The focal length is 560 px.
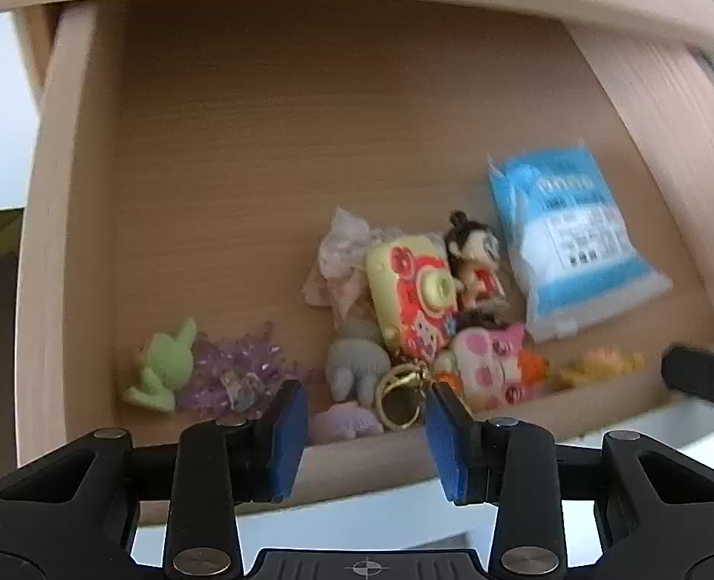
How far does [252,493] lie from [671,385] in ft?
0.578

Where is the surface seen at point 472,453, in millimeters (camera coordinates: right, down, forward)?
(23, 32, 105)

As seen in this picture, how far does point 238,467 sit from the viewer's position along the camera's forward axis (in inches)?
3.88

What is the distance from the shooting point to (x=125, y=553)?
6.1 centimetres

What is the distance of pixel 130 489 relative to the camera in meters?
0.086

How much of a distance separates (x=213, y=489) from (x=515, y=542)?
4.5 cm

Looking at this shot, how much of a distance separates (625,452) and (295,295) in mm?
181

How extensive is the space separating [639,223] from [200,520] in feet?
1.057

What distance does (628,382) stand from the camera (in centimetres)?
20.2

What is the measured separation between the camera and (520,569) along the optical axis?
0.060 meters

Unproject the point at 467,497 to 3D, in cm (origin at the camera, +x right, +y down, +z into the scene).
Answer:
(2.2, 4.1, 10.3)

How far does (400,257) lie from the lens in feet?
0.746

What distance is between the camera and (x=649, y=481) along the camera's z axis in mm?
74

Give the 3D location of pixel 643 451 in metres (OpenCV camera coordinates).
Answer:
(0.050, 0.029, 0.086)

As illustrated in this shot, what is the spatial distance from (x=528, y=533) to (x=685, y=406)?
0.559ft

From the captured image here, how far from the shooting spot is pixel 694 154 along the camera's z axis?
308 millimetres

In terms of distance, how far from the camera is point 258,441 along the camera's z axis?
104mm

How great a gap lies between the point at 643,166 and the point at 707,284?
93 millimetres
